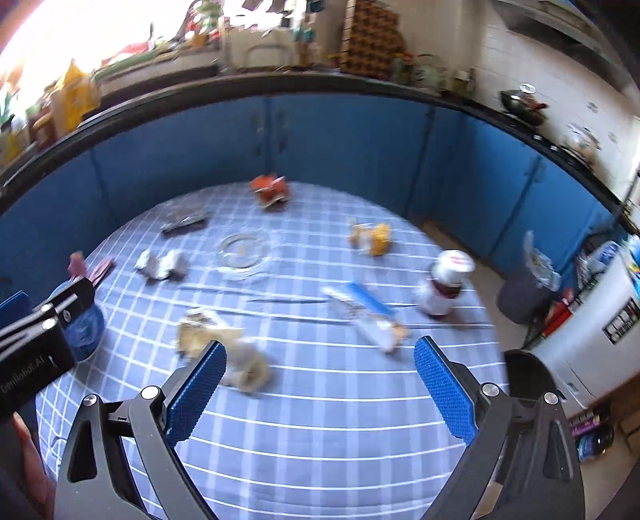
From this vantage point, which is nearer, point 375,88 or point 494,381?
point 494,381

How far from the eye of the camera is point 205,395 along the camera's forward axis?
82 millimetres

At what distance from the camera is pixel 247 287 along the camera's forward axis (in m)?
0.253

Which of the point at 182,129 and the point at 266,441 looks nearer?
the point at 266,441

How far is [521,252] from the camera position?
990mm

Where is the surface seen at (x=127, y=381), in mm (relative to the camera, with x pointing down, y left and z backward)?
(104, 182, -163)

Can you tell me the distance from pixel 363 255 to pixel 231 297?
0.534 feet

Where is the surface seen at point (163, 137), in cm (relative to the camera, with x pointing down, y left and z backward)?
(-25.1, 29.0, -33.7)

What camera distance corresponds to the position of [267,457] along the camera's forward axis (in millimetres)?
145

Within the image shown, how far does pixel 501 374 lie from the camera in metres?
0.195

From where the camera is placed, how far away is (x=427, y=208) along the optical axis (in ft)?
4.305

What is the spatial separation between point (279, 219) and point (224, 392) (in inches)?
9.30

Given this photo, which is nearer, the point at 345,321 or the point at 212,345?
the point at 212,345

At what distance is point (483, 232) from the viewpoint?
1146mm

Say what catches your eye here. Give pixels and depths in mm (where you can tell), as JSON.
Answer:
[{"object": "blue-white wrapper", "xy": [368, 312], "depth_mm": 211}, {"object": "grey bin", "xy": [524, 296], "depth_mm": 856}, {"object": "silver foil wad", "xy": [160, 264], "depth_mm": 252}, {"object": "glass dish", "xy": [242, 250]}, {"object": "dark packet", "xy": [184, 222], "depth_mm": 308}, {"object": "black trash bin", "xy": [528, 380]}]

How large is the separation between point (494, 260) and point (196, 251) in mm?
1447

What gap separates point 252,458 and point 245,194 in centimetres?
36.2

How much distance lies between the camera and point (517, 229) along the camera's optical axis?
96.3cm
